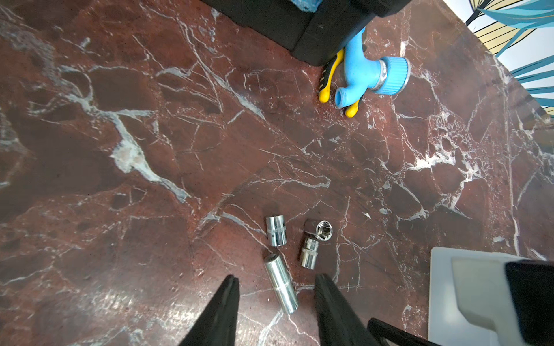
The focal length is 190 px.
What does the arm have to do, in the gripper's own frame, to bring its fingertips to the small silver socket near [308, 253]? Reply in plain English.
Measured from the fingertips in the gripper's own frame, the small silver socket near [308, 253] lies 0.032 m right, 0.063 m down and 0.073 m forward.
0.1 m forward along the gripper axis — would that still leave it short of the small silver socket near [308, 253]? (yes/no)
no
